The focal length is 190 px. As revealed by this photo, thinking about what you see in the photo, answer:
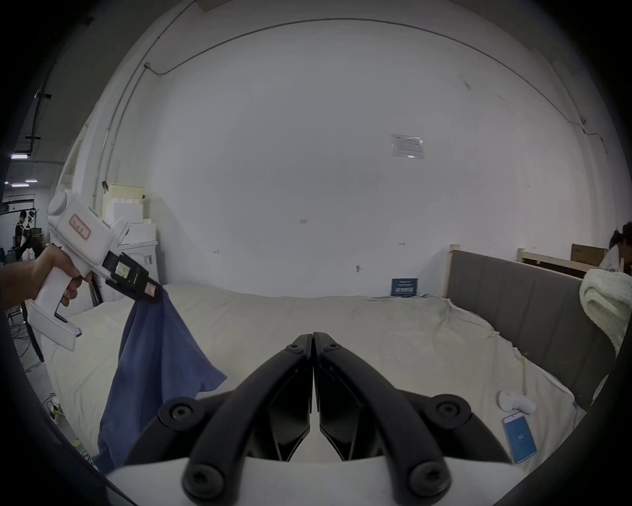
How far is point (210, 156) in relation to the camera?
1164 mm

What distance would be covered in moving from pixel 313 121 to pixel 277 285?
3.671 feet

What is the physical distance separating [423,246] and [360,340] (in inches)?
30.08

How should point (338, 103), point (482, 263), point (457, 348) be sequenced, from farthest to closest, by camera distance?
point (338, 103) → point (482, 263) → point (457, 348)

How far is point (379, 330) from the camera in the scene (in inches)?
26.88

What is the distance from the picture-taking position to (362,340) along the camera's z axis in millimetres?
625

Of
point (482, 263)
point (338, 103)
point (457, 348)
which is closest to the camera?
point (457, 348)

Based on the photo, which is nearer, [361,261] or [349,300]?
[349,300]

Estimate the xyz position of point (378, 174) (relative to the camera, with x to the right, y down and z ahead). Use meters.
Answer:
(0.378, -0.484, 1.048)

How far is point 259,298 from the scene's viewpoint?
1.085m

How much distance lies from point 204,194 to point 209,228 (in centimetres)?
26.8

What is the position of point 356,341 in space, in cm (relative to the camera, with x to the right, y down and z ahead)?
(14.7, 31.8, 62.1)

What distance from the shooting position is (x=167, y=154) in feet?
3.983

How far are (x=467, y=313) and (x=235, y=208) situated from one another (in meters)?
1.469

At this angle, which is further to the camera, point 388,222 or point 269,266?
point 269,266

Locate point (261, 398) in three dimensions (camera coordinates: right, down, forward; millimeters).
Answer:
(-19, 49, 49)

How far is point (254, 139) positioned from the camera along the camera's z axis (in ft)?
3.642

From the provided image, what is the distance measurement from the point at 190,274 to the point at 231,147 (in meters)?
1.033

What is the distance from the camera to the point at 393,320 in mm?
759

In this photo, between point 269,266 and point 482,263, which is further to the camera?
point 269,266

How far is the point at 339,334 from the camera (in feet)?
2.217

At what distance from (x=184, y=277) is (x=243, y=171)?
0.985 meters

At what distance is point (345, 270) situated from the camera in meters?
1.139
